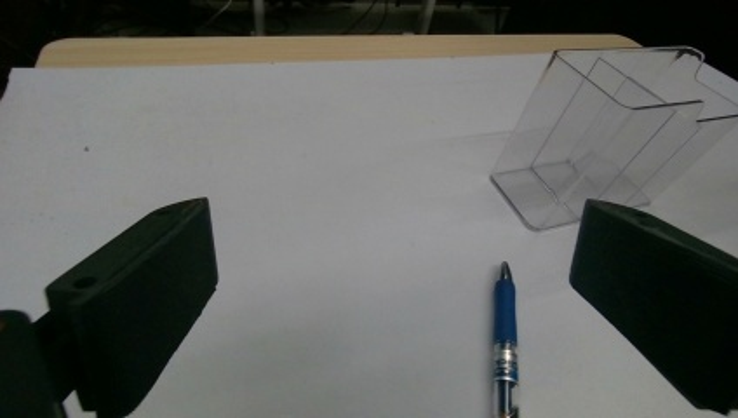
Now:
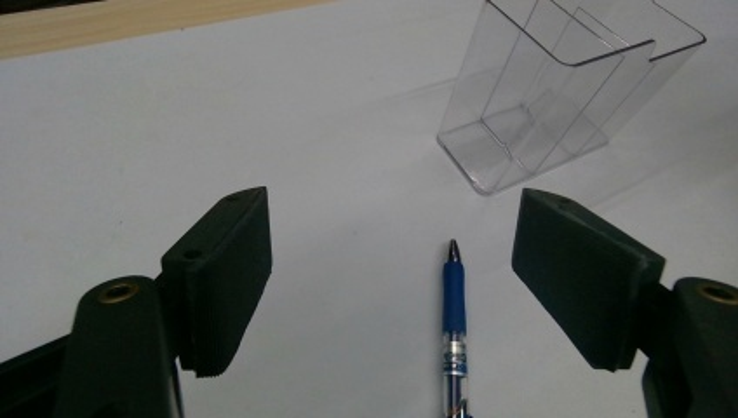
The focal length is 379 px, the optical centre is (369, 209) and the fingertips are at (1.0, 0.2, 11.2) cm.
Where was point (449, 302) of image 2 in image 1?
[501, 315]
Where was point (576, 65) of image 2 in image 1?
[635, 108]
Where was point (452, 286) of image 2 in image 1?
[503, 302]
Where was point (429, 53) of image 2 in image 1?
[482, 110]
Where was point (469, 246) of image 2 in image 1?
[517, 272]
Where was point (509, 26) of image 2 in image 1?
[572, 75]
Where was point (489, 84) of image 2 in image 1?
[540, 139]
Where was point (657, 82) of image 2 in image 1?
[696, 151]
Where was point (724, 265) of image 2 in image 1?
out of view
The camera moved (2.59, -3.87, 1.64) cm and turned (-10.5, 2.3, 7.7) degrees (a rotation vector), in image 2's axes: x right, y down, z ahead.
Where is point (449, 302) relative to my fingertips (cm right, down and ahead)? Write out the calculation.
In image 1: (501, 315)
Lens distortion: small
Without the rotation = (501, 315) rotated by (10.5, -2.3, -7.7) degrees = (489, 226)
Shift in y = 226 - 302 = -76 px
Pixels from centre = 226 - 209 = 17 px
Depth = (focal length * move down - pixels from centre * move ahead) / shift = (379 * (-3.87) - 17 * 1.64) / (-76) = (-1466.73 - 27.88) / (-76) = -1494.61 / (-76) = 19.7 cm
Right of the camera = (x - centre x) * depth / focal length = (449 - 369) * 19.7 / 379 = 4.2 cm
Down from the camera = (y - centre y) * depth / focal length = (302 - 209) * 19.7 / 379 = 4.8 cm
Offset = (right, down, depth) - fingertips = (4.2, 4.8, 19.7) - (1.0, 0.2, 11.2) = (3.2, 4.6, 8.5) cm
Is that point where the fingertips would close? no
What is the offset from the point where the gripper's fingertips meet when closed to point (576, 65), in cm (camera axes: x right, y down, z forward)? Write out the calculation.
In image 1: (635, 108)
Lens distortion: small
Without the rotation = (635, 108) rotated by (10.5, -2.3, -7.7) degrees = (611, -4)
Shift in y = -4 - 65 = -69 px
Pixels from centre = -4 - 209 = -213 px
Depth = (focal length * move down - pixels from centre * move ahead) / shift = (379 * (-3.87) - (-213) * 1.64) / (-69) = (-1466.73 - (-349.32)) / (-69) = -1117.41 / (-69) = 16.2 cm
Right of the camera ≈ 9.0 cm
Down from the camera ≈ -6.2 cm
Offset = (right, down, depth) - fingertips = (9.0, -6.2, 16.2) - (1.0, 0.2, 11.2) = (8.0, -6.4, 5.0) cm
Is that point where the fingertips would close? no
